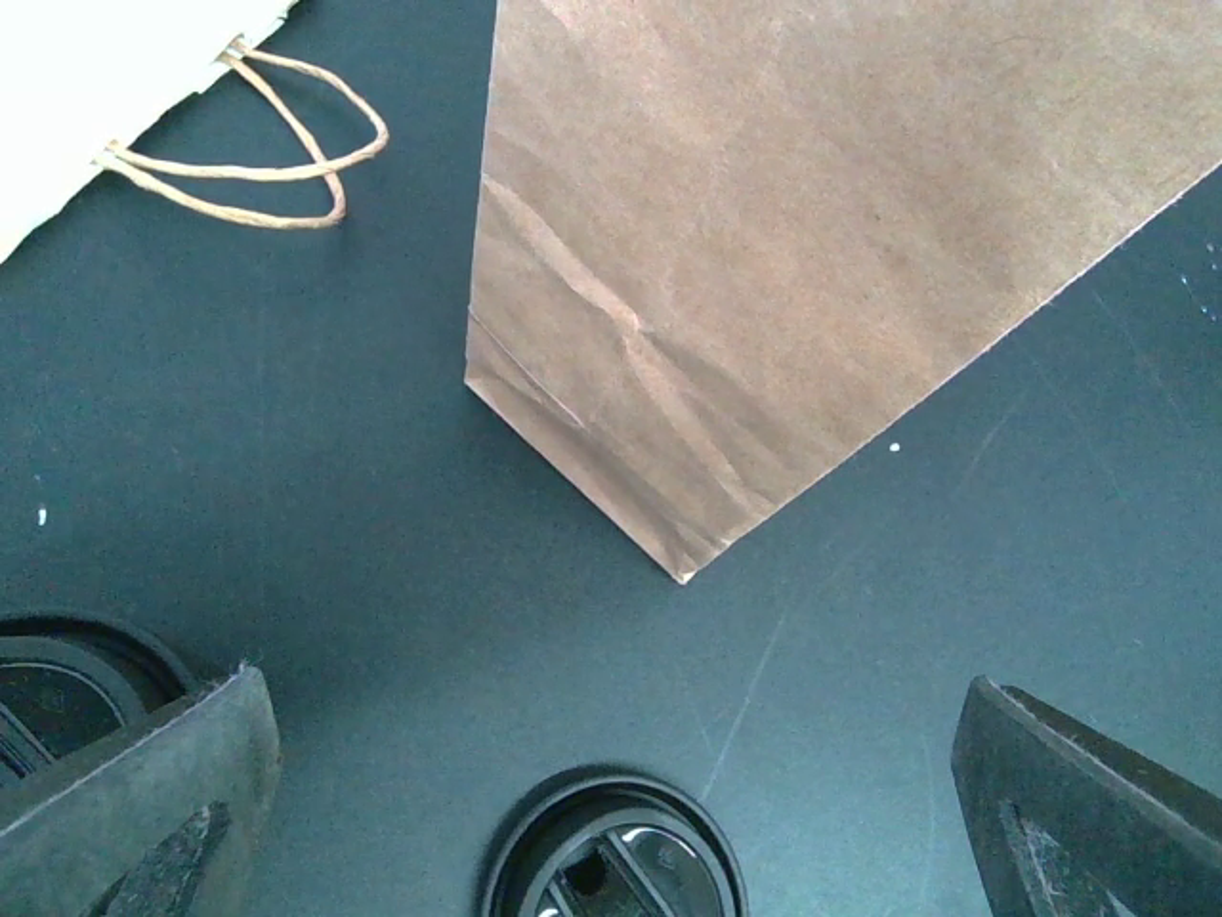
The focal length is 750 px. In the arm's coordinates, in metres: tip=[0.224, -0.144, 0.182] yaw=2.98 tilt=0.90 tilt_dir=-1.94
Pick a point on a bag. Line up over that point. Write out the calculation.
Bag: pixel (766, 214)
Spot straight below the gripper: (494, 768)
Error right in the picture ≈ 0.030 m
Error up in the picture ≈ 0.093 m
Picture right, in the arm's axes = (cos(yaw), sin(yaw)) = (cos(2.98), sin(2.98)) = (-0.987, 0.161)
Picture up, in the arm's axes = (-sin(yaw), cos(yaw)) = (-0.161, -0.987)
Move = error right * picture right + error up * picture up = 0.030 * (-0.987, 0.161) + 0.093 * (-0.161, -0.987) = (-0.045, -0.087) m
Goal = tip + move = (0.224, -0.144) + (-0.045, -0.087) = (0.179, -0.231) m
Length of the move = sqrt((-0.045)^2 + (-0.087)^2) = 0.098 m
Lined up before the move (within 0.02 m)? 0.098 >= 0.02, so no
